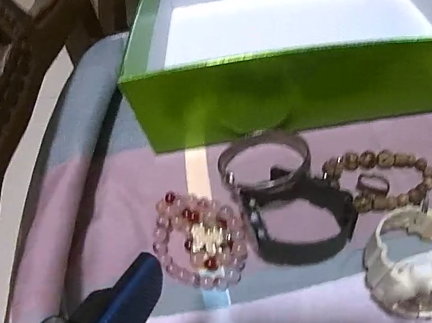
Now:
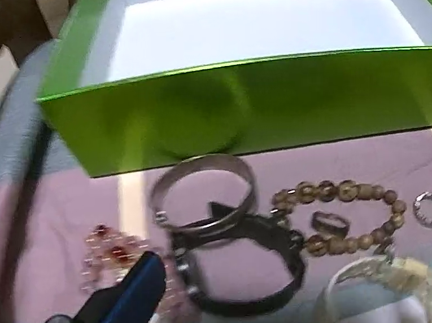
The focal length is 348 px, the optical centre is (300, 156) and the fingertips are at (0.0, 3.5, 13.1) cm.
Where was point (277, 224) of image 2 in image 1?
[329, 184]
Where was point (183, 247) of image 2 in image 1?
[254, 201]
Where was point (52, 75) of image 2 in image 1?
[128, 62]
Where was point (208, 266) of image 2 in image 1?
[271, 220]
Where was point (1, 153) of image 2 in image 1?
[69, 133]
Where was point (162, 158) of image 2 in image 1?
[223, 135]
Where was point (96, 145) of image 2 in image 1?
[164, 124]
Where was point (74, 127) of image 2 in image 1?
[146, 107]
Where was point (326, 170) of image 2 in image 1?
[366, 143]
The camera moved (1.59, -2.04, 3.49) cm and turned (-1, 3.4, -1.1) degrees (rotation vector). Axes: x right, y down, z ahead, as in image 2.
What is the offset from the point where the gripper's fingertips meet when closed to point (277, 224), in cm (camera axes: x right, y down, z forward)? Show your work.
In image 1: (329, 184)
Lens distortion: small
With the camera's turn undone = (329, 184) rotated by (1, -3.4, 1.1) degrees = (308, 178)
Shift in y = 178 − 224 = -46 px
Pixels from centre = 178 − 156 = 22 px
Depth = (focal length × move down − pixels from centre × move ahead) ÷ shift = (348 × (-2.04) − 22 × 3.49) ÷ (-46) = (-709.92 − 76.78) ÷ (-46) = -786.7 ÷ (-46) = 17.1 cm
Right of the camera = (x − centre x) × depth ÷ focal length = (277 − 300) × 17.1 ÷ 348 = -1.1 cm
Down from the camera = (y − centre y) × depth ÷ focal length = (224 − 156) × 17.1 ÷ 348 = 3.3 cm
Offset = (right, down, depth) − fingertips = (-1.1, 3.3, 17.1) − (0.0, 3.5, 13.1) = (-1.1, -0.2, 4.0) cm
Is that point where the fingertips would close? no
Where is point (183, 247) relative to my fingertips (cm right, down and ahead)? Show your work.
In image 1: (254, 201)
Lens distortion: too large to triangulate
Depth ≈ 15.2 cm
Right of the camera ≈ -5.5 cm
Down from the camera ≈ 4.3 cm
Offset = (right, down, depth) − fingertips = (-5.5, 4.3, 15.2) − (0.0, 3.5, 13.1) = (-5.5, 0.8, 2.1) cm
Is that point where the fingertips would close? no
